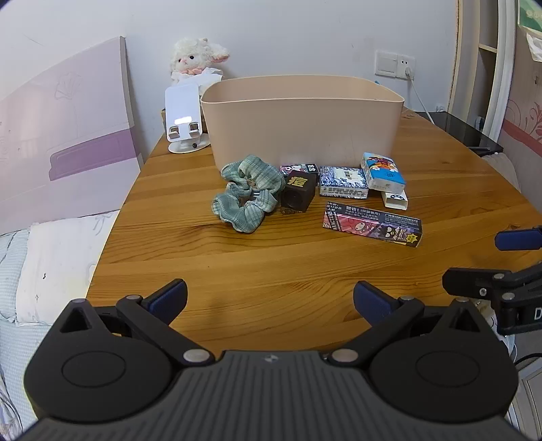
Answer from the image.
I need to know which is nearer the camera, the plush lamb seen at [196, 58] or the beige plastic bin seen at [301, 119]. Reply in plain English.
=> The closer one is the beige plastic bin.
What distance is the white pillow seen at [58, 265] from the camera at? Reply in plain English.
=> It's about 57.1 cm away.
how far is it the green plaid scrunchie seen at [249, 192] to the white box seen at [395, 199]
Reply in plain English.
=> Somewhere around 18.6 cm.
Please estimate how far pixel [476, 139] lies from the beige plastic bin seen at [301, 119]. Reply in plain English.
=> Roughly 77.6 cm.
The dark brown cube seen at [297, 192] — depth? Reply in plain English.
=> I'd estimate 29.4 cm.
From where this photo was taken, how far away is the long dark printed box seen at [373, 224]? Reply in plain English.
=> Maybe 25.6 cm.
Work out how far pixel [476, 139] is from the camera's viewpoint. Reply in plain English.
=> It's about 63.6 cm away.
